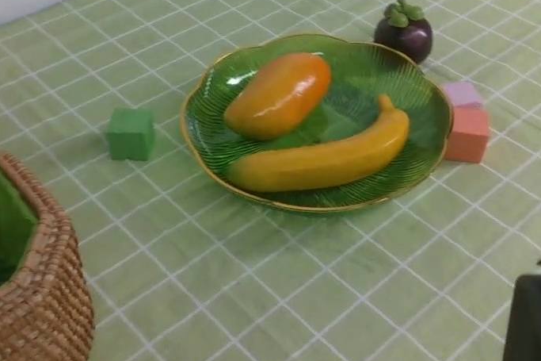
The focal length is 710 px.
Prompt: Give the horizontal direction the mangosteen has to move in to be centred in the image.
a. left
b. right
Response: a. left

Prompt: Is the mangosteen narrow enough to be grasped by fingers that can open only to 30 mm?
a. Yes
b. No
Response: b. No

